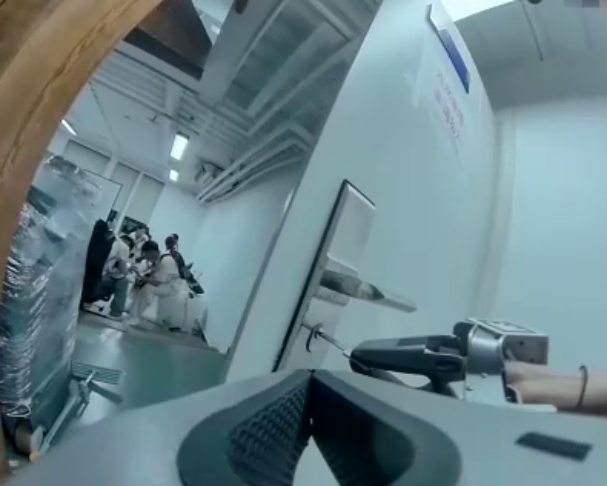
estimated depth of the point at x=252, y=77 (centimetres) = 191.4
the point at x=378, y=151 camera distance (centimetres) = 34.2
the point at x=360, y=386 z-depth (centimetres) = 8.6
lens-to-point at x=452, y=294 distance (centimetres) = 59.0
farther-by the point at x=151, y=280 vs the point at x=126, y=69 (centimetres) = 92.4
the point at x=483, y=271 z distance from camera (centimetres) = 77.9
